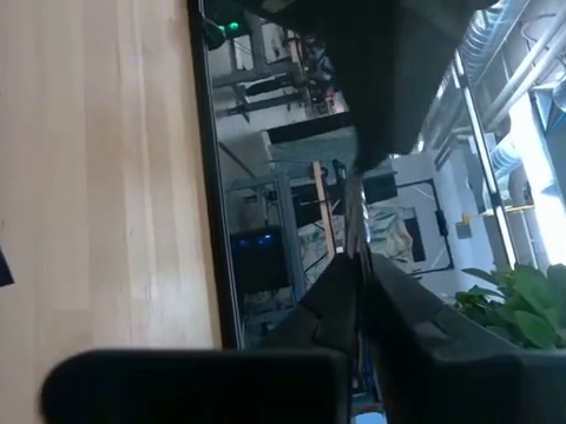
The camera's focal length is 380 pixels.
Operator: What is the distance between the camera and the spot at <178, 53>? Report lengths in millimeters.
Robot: 561
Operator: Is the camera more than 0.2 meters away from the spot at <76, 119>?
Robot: yes
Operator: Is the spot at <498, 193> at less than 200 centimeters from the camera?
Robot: no
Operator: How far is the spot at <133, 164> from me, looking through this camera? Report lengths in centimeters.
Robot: 39.0
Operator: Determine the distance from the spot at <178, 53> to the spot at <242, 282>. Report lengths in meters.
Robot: 1.999
